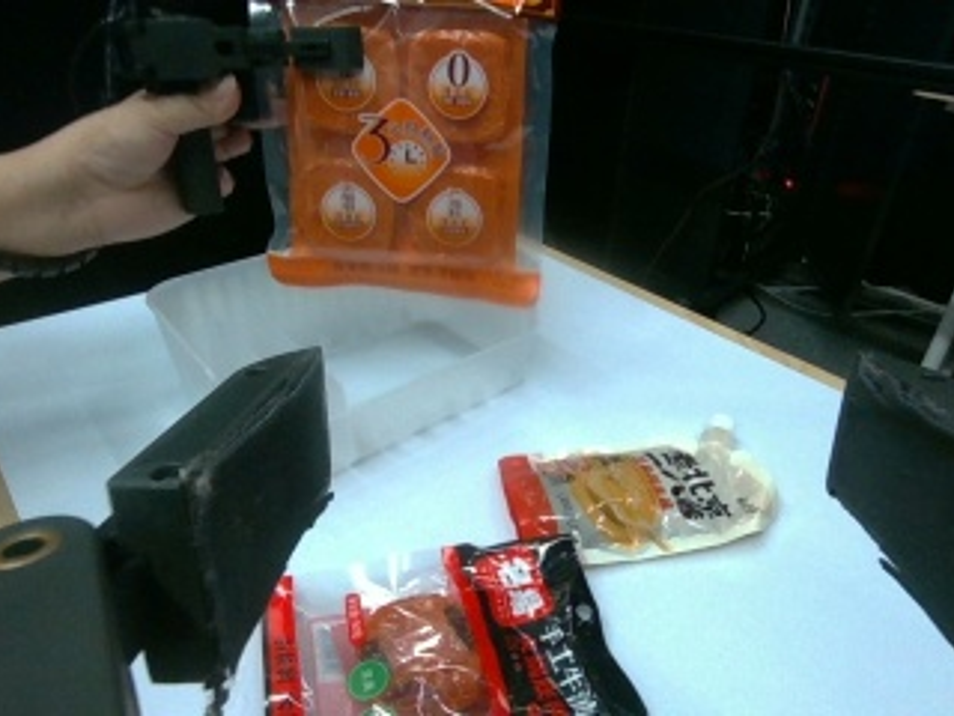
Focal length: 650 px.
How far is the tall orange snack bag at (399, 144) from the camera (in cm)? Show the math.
Real size ≈ 16.4 cm
Endpoints: (288, 137), (544, 154)
Size in pixels = √((544 - 288)² + (154 - 137)²) = 257 px
Distance from the camera = focal length × real size / size in pixels = 650 × 16.4 / 257 = 41.5 cm
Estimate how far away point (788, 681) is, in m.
0.299
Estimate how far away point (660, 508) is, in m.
0.370
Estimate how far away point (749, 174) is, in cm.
187.4
